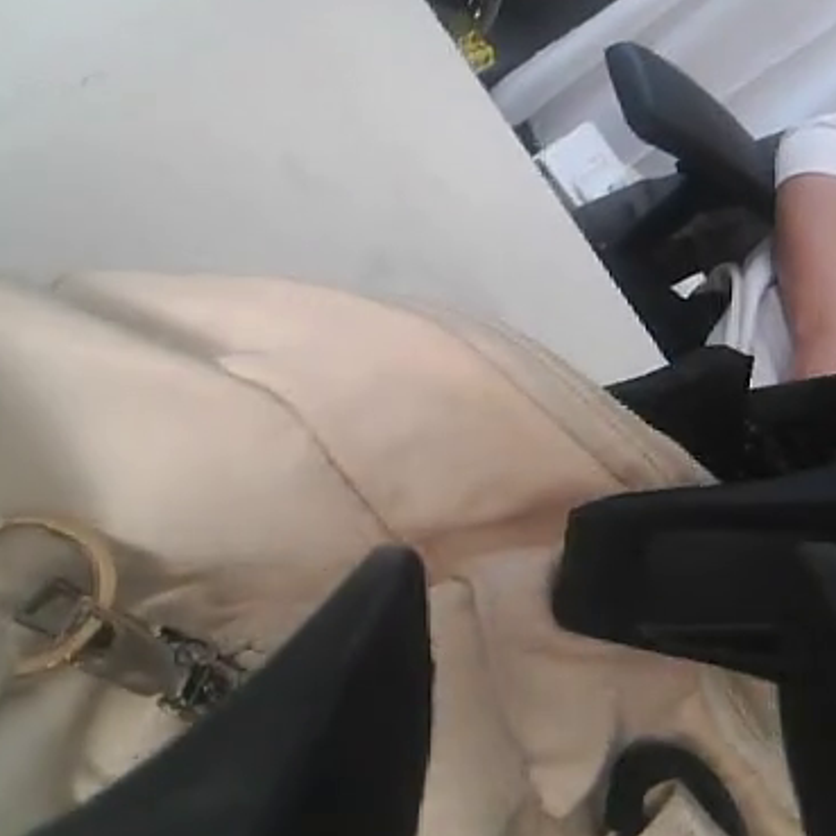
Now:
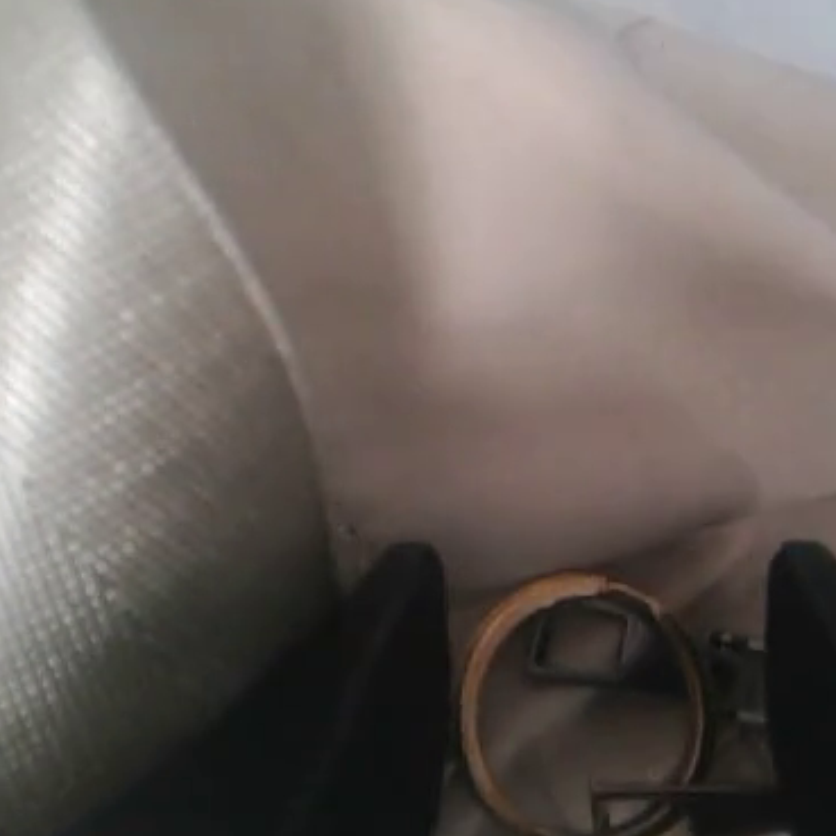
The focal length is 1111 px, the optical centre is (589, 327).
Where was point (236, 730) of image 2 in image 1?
on the gripper
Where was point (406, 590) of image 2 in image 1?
on the gripper
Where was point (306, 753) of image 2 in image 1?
on the gripper
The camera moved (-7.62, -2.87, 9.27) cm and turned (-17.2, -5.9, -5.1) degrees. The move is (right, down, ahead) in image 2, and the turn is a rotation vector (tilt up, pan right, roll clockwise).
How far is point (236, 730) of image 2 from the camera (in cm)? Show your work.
In image 1: it moves with the camera, so can't triangulate
Depth by eye ~ 8.1 cm
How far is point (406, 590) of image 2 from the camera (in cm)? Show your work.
In image 1: it moves with the camera, so can't triangulate
Depth by eye ~ 10.3 cm
